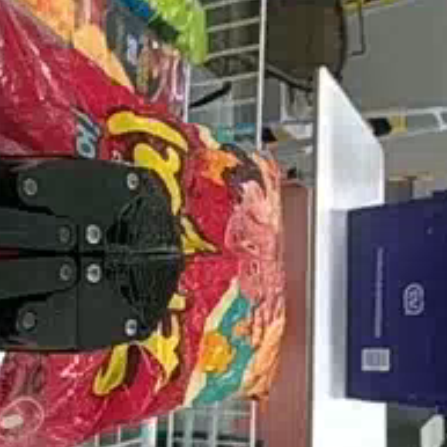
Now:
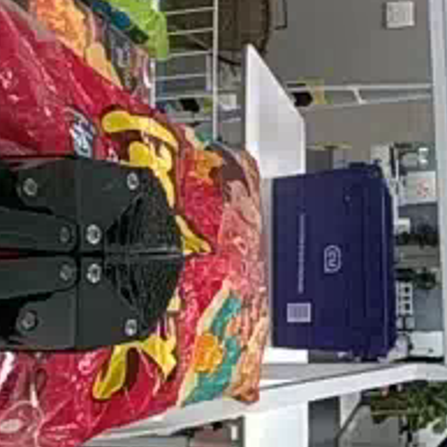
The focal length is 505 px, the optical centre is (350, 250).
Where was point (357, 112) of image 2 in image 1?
[440, 138]
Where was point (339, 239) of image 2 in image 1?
[422, 278]
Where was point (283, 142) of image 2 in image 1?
[359, 171]
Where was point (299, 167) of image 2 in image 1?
[377, 197]
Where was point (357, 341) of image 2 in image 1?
[444, 396]
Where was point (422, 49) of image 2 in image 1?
out of view
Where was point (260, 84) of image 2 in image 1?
[334, 109]
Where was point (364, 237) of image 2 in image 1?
out of view
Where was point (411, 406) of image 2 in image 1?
out of view
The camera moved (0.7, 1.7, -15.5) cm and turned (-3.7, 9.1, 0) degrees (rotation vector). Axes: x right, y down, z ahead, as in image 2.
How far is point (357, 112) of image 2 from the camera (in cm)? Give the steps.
Same point in image 1: (440, 138)
Lens distortion: small
Corrected for the turn = (440, 138) rotated by (3.7, -9.1, 0) degrees = (360, 105)
Shift in y = 105 - 112 = -7 px, too small to triangulate
Estimated depth: about 246.2 cm
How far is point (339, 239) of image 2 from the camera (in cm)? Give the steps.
Same point in image 1: (422, 278)
Lens distortion: small
Corrected for the turn = (422, 278) rotated by (3.7, -9.1, 0) degrees = (341, 245)
Shift in y = 245 - 239 = 6 px, too small to triangulate
Estimated depth: about 141.3 cm
